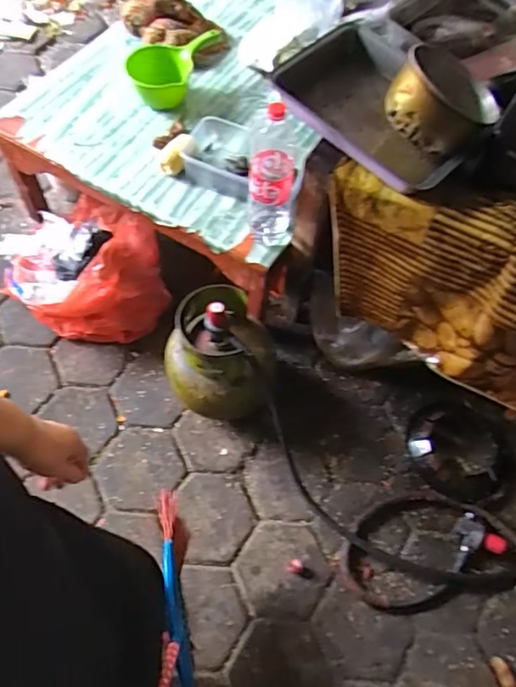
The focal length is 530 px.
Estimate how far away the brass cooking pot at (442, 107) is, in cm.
88.5
